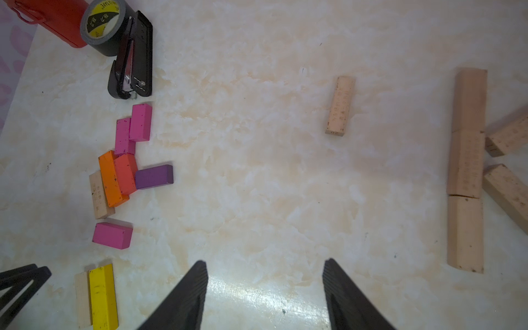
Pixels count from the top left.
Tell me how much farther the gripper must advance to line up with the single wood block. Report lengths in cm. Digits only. 20.4
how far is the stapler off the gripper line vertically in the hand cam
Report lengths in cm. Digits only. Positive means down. -10.2
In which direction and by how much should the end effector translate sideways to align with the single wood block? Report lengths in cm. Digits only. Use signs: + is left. -10.8
